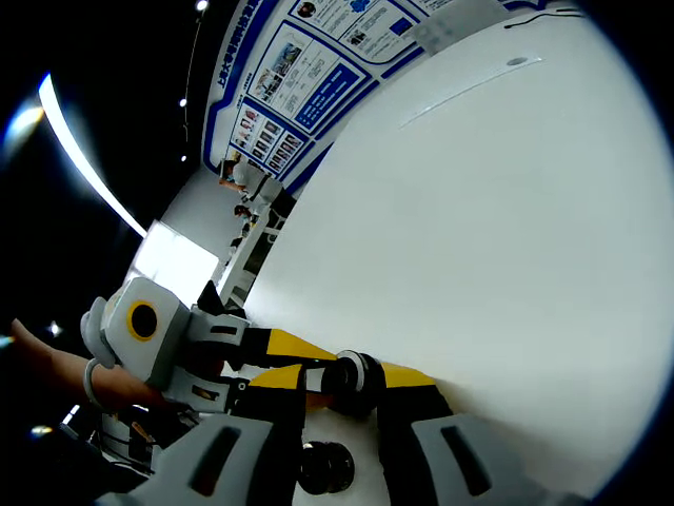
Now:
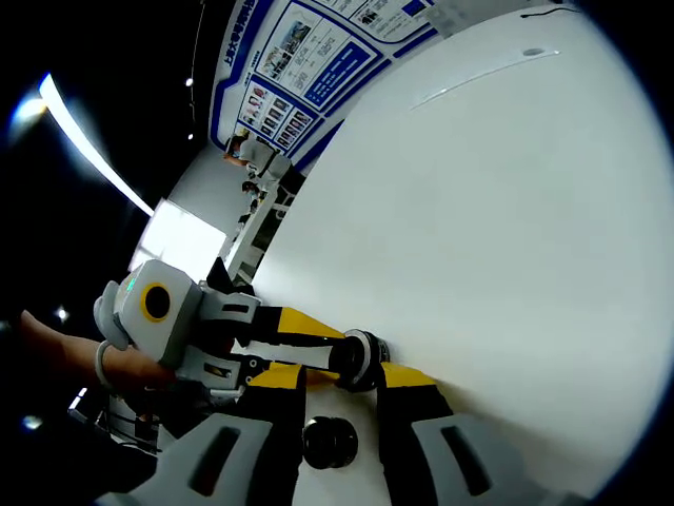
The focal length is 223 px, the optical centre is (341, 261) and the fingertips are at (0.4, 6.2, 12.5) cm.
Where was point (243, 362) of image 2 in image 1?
[232, 385]
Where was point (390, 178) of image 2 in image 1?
[378, 197]
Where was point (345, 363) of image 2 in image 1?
[339, 384]
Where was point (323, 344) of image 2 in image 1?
[315, 366]
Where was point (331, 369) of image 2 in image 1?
[324, 392]
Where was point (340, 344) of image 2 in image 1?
[333, 365]
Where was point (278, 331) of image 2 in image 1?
[267, 353]
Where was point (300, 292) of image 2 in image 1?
[292, 315]
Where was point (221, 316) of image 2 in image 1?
[209, 338]
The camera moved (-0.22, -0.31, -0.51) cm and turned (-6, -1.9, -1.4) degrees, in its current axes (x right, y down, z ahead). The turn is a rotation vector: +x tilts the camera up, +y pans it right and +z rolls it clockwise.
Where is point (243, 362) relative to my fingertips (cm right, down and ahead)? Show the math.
Same point in image 1: (232, 385)
Lens distortion: too large to triangulate
Depth ≈ 13.5 cm
Right of the camera ≈ -6.9 cm
Down from the camera ≈ 7.1 cm
Offset = (right, down, depth) − fingertips = (-6.9, 7.1, 13.5) − (0.4, 6.2, 12.5) = (-7.3, 0.9, 1.0) cm
Is that point where the fingertips would close? no
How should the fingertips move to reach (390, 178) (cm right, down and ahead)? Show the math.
Same point in image 1: (378, 197)
Lens distortion: small
Corrected for the turn = (378, 197) rotated by (6, 1.9, 1.4) degrees = (389, 171)
Parallax in y = 171 − 178 = -7 px, too small to triangulate
Depth ≈ 25.2 cm
Right of the camera ≈ 5.9 cm
Down from the camera ≈ -9.9 cm
Offset = (right, down, depth) − fingertips = (5.9, -9.9, 25.2) − (0.4, 6.2, 12.5) = (5.5, -16.1, 12.7) cm
Is that point where the fingertips would close? no
